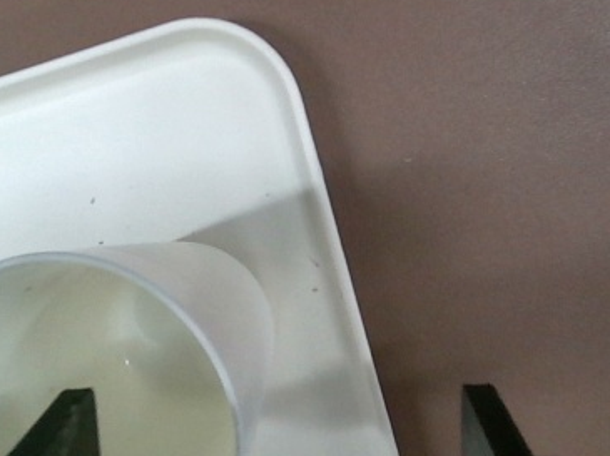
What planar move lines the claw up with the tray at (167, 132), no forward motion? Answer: Aiming the tool tip at the tray at (167, 132) without moving forward requires 3.9cm left and 6.4cm up.
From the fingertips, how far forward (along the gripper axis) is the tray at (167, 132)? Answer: The gripper's remaining advance to be level with the tray at (167, 132) is 5.4cm.
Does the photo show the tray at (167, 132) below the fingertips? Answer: No.
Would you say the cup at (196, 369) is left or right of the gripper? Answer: To reach the cup at (196, 369), the hand has to go left.
